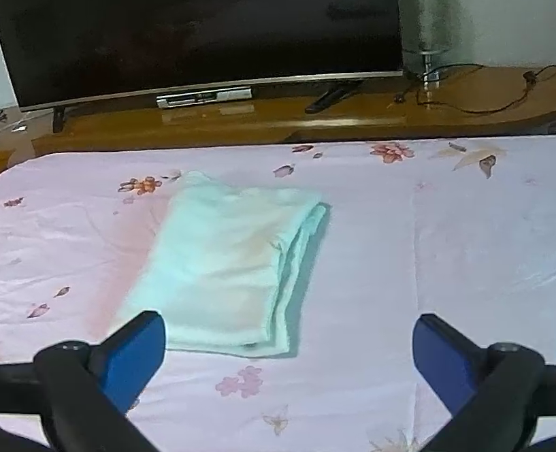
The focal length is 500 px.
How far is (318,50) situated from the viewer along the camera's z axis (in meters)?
1.174

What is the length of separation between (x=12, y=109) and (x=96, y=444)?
196.4cm

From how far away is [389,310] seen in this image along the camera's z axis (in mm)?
475

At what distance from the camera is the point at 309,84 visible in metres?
1.283

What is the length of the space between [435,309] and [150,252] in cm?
32.3

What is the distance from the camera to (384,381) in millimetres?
403

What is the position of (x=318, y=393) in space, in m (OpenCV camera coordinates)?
(0.033, 0.139, 0.404)

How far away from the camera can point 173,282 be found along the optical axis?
0.544m

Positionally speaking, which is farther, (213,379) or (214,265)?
(214,265)

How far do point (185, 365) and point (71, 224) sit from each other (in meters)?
0.357

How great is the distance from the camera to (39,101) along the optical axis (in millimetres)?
1428

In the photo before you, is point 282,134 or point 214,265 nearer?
point 214,265

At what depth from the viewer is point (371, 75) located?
1178mm

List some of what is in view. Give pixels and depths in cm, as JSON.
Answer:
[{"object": "floral bedsheet", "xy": [542, 257], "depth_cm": 49.8}]

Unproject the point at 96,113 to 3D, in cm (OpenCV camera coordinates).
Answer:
(-55.7, -34.1, 145.7)

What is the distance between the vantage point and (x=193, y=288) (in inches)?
21.21

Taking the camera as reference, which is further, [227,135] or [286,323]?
[227,135]

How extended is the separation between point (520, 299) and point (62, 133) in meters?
1.295
